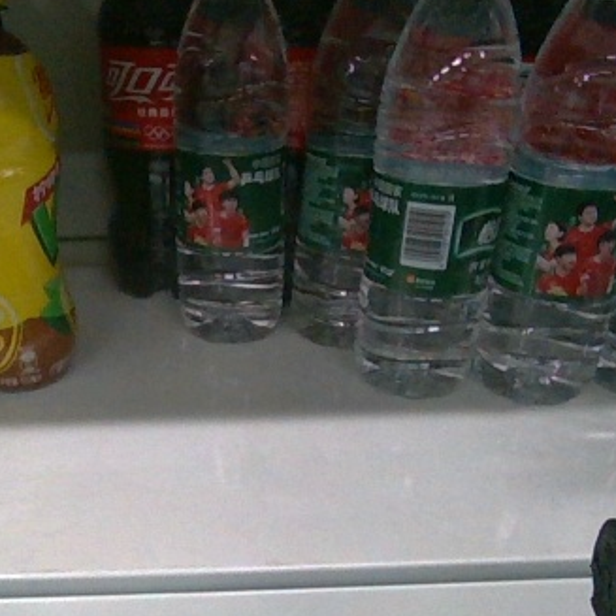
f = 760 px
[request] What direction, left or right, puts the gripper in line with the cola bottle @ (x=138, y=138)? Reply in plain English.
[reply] To grasp the cola bottle @ (x=138, y=138), the jaws have to slide left.
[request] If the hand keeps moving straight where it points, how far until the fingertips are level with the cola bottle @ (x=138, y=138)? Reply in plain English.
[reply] Measured along the approach axis, the fingertips are short of the cola bottle @ (x=138, y=138) by 0.400 metres.
